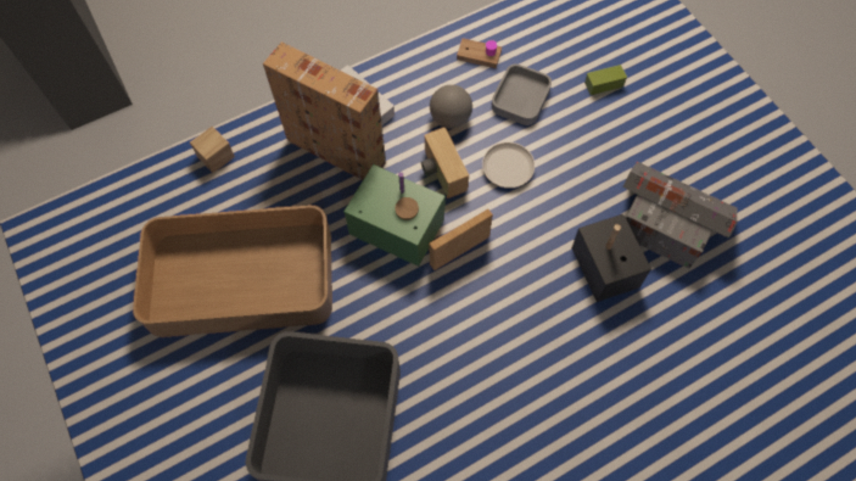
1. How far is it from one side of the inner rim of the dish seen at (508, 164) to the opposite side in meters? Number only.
0.076
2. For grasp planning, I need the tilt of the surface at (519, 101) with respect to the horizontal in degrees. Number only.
0
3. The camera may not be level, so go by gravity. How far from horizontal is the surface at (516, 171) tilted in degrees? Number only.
0
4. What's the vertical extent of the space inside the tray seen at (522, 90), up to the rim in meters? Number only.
0.017
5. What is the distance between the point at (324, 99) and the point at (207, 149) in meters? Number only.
0.237
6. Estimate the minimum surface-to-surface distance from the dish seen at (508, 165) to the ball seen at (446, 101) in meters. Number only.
0.054
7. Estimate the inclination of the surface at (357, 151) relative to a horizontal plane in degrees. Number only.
90
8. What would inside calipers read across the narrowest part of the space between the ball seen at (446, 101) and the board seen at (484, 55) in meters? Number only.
0.081
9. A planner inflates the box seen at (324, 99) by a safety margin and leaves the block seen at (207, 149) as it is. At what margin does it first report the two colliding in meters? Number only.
0.081
